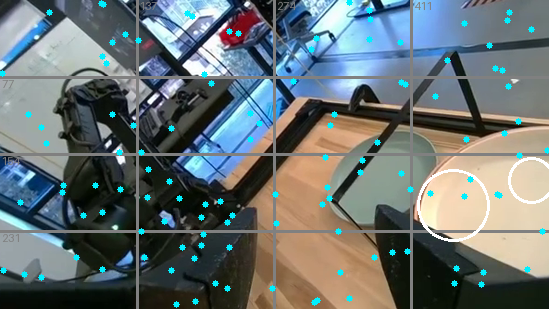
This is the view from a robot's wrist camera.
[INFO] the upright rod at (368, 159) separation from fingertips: 196 mm
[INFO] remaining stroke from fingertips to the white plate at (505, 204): 189 mm
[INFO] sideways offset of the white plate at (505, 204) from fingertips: 219 mm right
